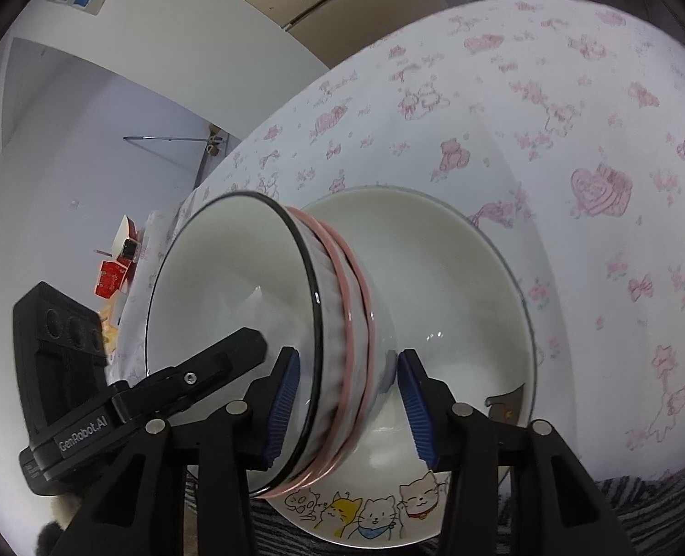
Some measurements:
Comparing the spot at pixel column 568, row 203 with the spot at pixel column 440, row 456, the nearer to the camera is the spot at pixel column 440, row 456.
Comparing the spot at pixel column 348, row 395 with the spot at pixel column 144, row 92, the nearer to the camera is the spot at pixel column 348, row 395.
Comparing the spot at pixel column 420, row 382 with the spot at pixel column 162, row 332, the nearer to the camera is the spot at pixel column 420, row 382.
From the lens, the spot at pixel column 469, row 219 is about 147 millimetres away.
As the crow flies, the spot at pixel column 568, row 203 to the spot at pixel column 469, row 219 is 61 millimetres.
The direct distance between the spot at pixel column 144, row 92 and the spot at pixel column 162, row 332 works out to 3544 millimetres.
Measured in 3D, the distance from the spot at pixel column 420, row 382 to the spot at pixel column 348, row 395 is 27 millimetres.
